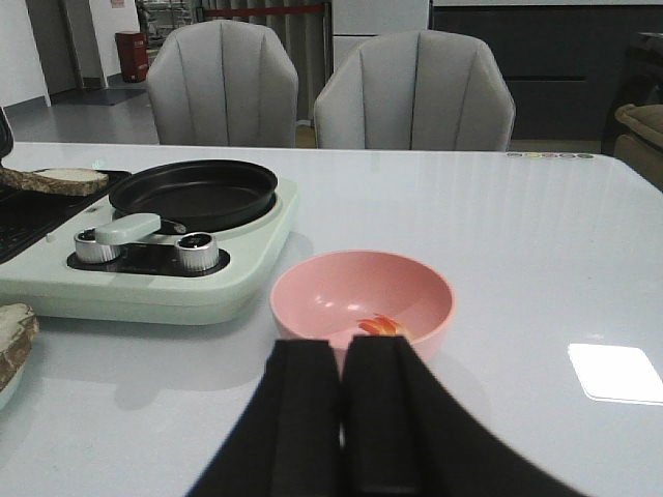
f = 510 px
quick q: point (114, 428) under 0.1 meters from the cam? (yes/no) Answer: No.
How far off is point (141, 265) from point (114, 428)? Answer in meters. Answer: 0.124 meters.
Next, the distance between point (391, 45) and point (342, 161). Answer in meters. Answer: 0.576 meters.
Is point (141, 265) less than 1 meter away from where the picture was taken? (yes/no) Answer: Yes.
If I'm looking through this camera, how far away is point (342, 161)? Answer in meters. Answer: 0.850 meters.
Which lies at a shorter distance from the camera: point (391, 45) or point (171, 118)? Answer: Point (391, 45).
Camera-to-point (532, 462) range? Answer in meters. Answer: 0.304 meters.
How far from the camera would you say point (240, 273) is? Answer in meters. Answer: 0.393 meters.
